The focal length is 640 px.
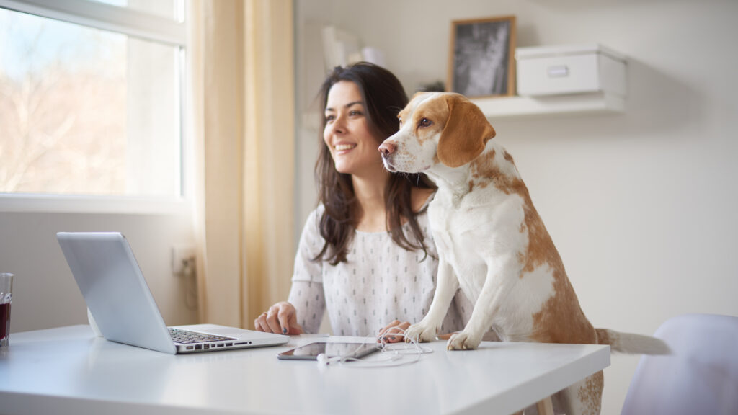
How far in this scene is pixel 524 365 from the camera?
84cm

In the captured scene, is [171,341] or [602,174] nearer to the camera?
[171,341]

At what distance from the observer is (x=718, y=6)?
2.10 metres

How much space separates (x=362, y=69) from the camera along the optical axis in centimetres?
163

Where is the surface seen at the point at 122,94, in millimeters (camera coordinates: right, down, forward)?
(-785, -359, 2045)

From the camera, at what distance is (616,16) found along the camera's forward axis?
2.24 m

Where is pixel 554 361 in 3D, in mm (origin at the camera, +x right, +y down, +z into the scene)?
(249, 206, 862)

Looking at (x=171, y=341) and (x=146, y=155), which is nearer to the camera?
(x=171, y=341)

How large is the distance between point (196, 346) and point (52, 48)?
1230mm

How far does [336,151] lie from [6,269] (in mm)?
854

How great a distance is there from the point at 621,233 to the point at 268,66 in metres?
1.37

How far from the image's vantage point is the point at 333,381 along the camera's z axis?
769 millimetres

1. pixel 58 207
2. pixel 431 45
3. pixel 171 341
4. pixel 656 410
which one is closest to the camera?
pixel 171 341

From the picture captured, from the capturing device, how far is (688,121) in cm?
213

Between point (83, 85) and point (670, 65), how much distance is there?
6.17ft

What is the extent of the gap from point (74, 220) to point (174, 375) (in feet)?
3.47

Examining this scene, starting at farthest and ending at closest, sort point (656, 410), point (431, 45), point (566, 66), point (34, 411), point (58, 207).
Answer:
point (431, 45), point (566, 66), point (58, 207), point (656, 410), point (34, 411)

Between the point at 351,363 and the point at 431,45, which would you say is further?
the point at 431,45

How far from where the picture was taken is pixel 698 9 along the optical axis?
2.13m

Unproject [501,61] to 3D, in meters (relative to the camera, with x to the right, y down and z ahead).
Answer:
(0.47, -0.52, 2.27)

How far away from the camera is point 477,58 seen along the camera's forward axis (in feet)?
7.63

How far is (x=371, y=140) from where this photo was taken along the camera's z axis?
1580 millimetres

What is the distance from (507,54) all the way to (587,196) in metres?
0.58
